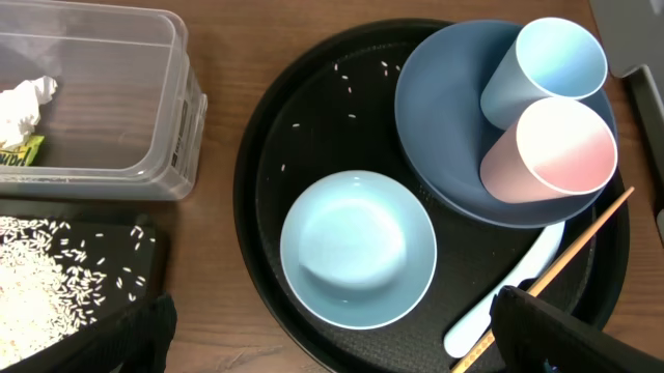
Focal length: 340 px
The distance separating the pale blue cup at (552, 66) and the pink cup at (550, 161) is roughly 0.095 meters.
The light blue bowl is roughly 0.118 meters across.
